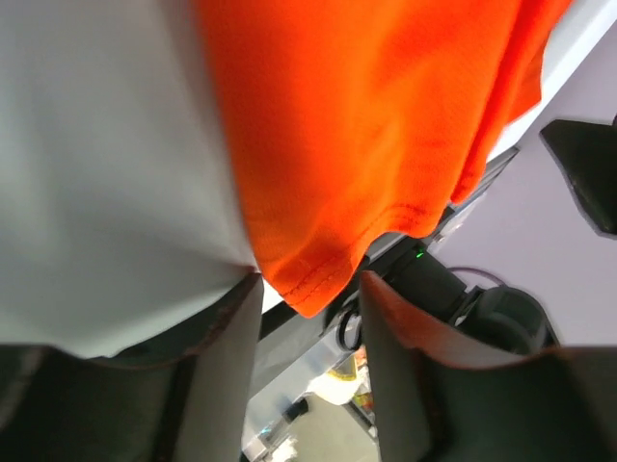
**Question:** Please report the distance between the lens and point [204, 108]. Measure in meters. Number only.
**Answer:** 0.075

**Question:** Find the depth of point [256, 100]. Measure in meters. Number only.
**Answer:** 0.082

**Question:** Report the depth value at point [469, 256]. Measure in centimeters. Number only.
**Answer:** 65.6

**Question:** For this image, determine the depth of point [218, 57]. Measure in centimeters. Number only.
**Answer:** 7.1

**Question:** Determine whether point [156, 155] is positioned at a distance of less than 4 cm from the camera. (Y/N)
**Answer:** N

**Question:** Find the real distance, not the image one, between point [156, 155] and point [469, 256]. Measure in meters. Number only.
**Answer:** 0.662

